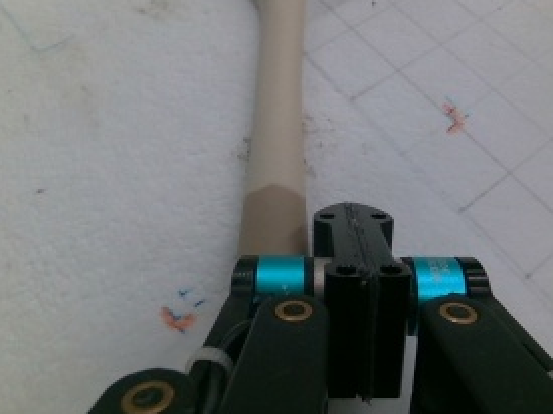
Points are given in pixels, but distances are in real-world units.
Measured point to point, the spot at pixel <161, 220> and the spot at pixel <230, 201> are 0.019 meters apart.
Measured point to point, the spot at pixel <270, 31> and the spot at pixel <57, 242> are 0.094 meters apart.
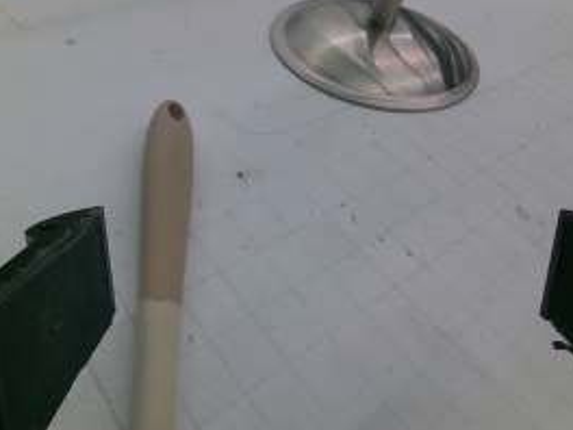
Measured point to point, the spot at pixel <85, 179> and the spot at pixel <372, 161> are 0.145 meters apart.
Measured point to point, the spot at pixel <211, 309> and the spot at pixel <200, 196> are 0.060 meters apart.
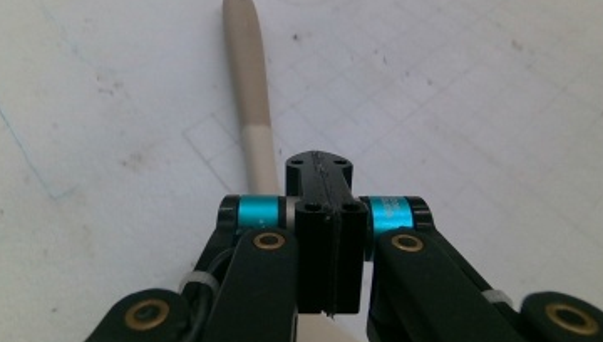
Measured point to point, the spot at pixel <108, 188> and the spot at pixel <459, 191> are 0.177 meters apart.
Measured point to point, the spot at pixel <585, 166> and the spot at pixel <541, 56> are 0.083 meters apart.
